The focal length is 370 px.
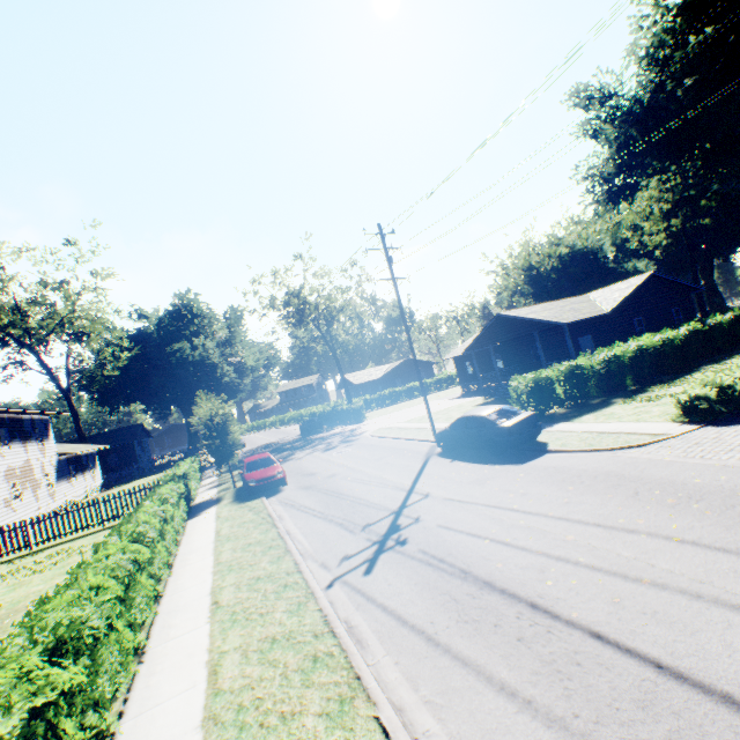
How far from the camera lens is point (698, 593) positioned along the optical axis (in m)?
4.90

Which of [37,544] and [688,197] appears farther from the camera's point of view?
[688,197]

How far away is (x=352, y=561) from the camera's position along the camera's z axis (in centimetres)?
845

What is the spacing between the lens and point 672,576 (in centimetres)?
534

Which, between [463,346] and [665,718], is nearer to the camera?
[665,718]

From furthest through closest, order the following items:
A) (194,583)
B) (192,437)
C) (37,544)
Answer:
1. (192,437)
2. (37,544)
3. (194,583)

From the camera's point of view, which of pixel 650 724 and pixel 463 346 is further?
pixel 463 346

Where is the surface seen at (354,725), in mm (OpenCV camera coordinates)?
(-177, 4024, 4188)

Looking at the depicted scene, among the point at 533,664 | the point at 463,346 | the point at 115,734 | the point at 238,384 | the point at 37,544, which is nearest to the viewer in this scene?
the point at 533,664

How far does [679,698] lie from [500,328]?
28469 mm

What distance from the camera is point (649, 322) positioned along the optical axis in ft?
93.0

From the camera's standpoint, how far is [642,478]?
8750 mm

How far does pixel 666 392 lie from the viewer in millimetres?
16969

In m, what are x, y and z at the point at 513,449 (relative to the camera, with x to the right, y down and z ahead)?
(5.52, 3.04, 14.19)

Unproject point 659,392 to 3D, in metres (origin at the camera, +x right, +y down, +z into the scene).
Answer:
(13.56, 1.06, 17.33)

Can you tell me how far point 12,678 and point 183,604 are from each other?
181 inches

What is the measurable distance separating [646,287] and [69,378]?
59.6 m

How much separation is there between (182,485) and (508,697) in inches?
604

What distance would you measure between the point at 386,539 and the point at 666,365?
21.7 metres

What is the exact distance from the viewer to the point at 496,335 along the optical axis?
30828 millimetres

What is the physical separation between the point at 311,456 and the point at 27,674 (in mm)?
21897

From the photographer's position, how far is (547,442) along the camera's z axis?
44.5ft

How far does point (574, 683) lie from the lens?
412cm
